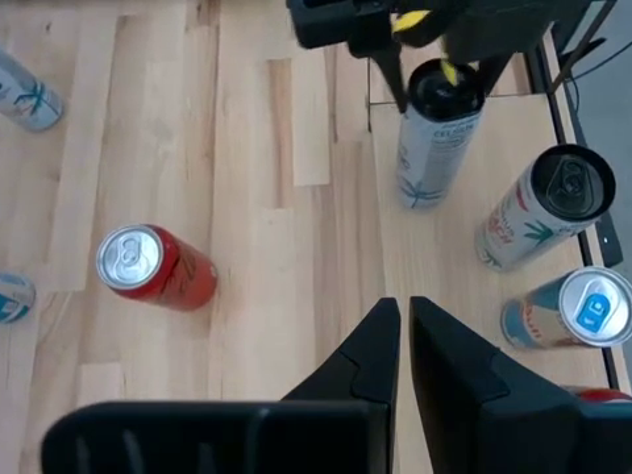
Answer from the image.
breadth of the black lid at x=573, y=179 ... 5.4 cm
